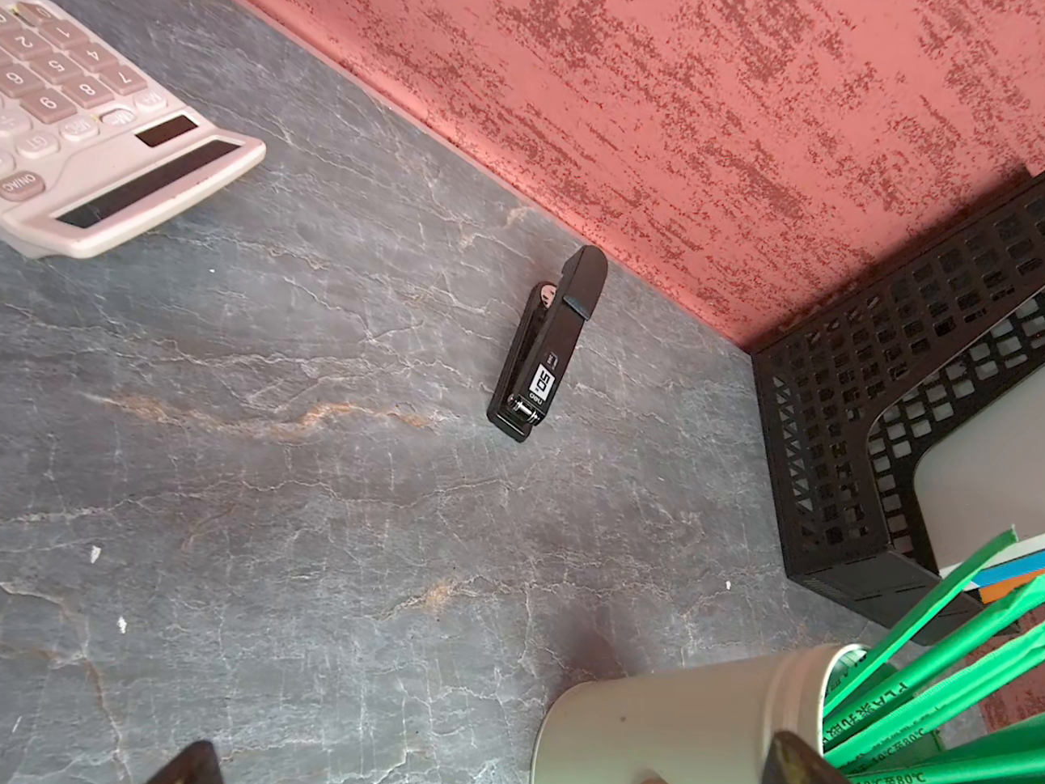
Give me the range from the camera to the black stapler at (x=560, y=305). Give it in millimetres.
Looks like 379 millimetres.
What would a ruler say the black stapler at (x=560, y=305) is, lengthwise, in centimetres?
14.8 centimetres end to end.
